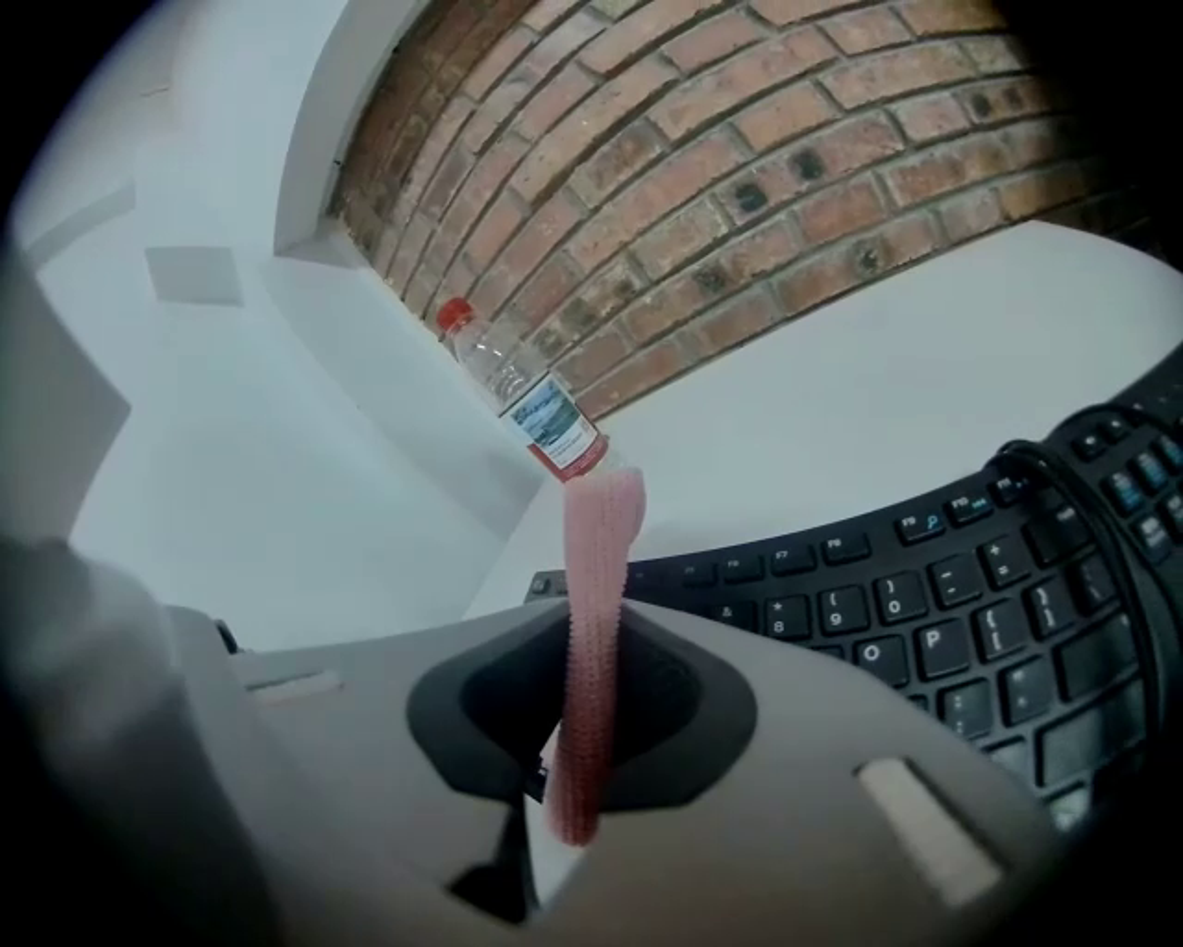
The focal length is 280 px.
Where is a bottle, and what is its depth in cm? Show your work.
Position in the image: (527, 396)
Endpoints: (493, 405), (546, 365)
Apparent span = sqrt((546 - 493)^2 + (405 - 365)^2) = 66 px
Physical span ≈ 5.8 cm
Depth = focal length * physical span / apparent span = 280 * 5.8 / 66 = 24.6 cm
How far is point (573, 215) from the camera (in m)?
0.273
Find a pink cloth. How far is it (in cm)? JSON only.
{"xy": [605, 502], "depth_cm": 9.5}
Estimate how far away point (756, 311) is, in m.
0.282
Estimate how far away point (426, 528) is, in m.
0.404
